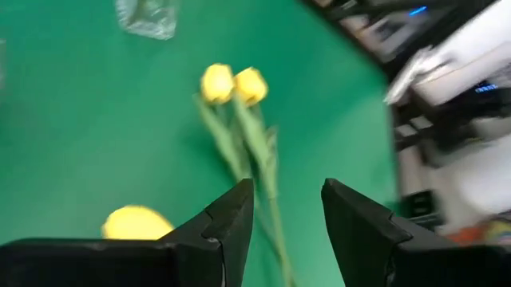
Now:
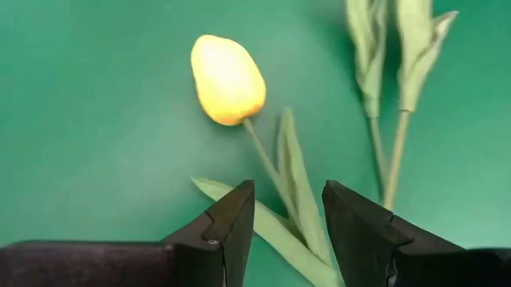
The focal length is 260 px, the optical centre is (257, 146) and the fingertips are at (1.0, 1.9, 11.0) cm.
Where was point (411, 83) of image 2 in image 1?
[269, 176]
